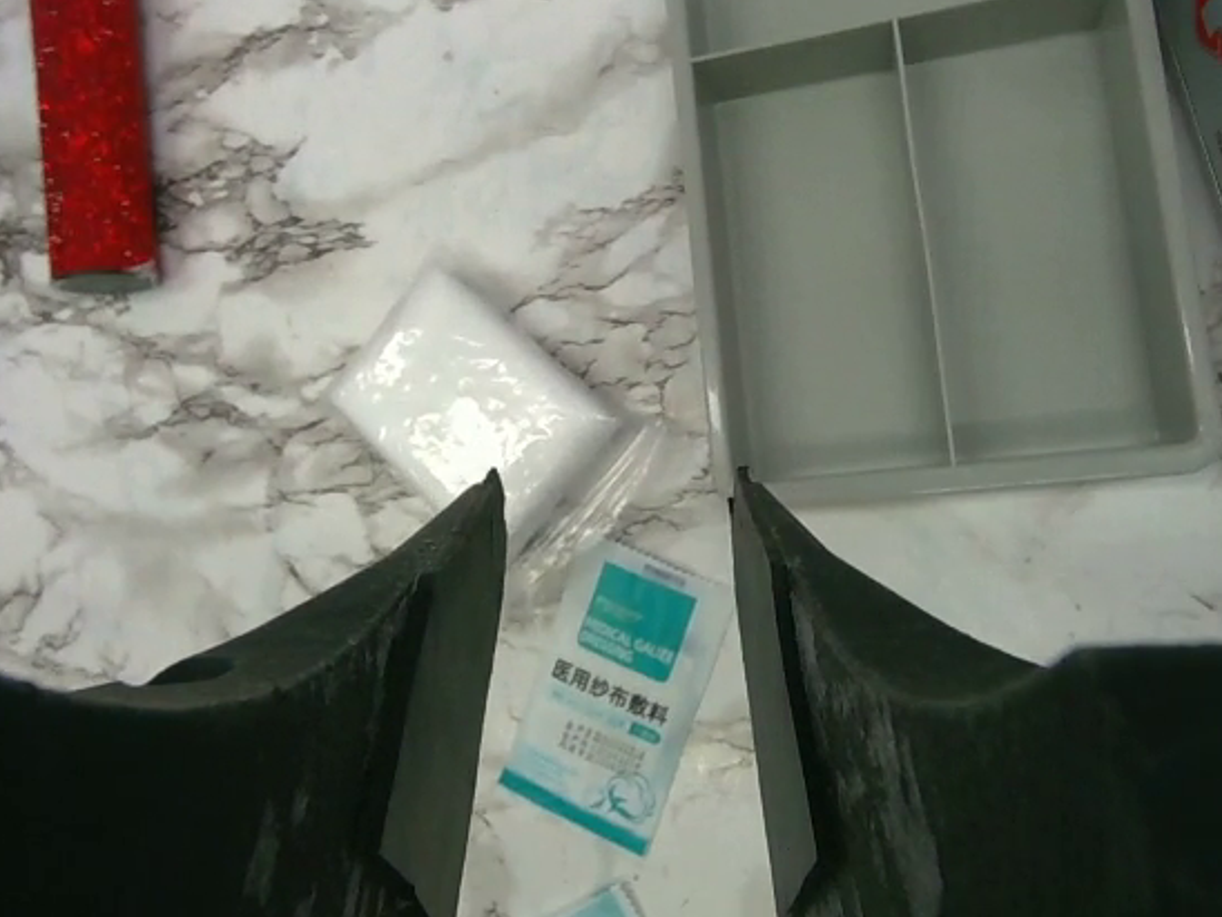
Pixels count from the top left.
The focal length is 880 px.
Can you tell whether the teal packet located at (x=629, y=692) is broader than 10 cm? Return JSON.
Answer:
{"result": false}
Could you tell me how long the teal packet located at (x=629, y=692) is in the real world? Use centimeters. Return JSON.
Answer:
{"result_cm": 9.9}
